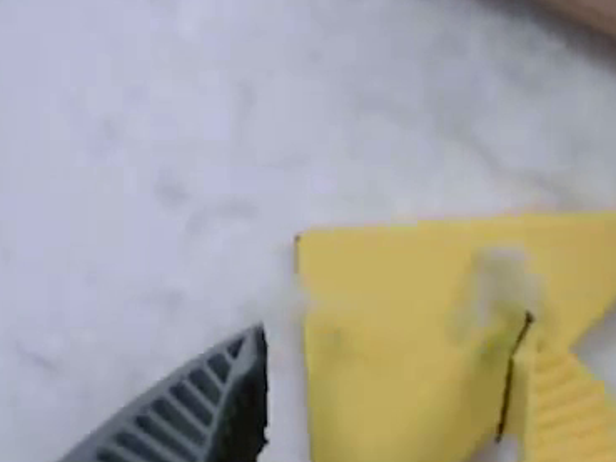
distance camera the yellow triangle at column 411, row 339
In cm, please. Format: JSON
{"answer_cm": 13.6}
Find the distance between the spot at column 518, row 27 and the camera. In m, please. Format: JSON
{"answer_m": 0.135}
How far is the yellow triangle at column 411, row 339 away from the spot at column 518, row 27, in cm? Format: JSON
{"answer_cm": 5.9}
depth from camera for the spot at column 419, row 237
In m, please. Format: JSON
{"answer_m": 0.137}
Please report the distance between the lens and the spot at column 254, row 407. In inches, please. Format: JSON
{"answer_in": 4.6}
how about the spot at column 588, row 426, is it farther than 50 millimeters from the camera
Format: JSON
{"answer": true}
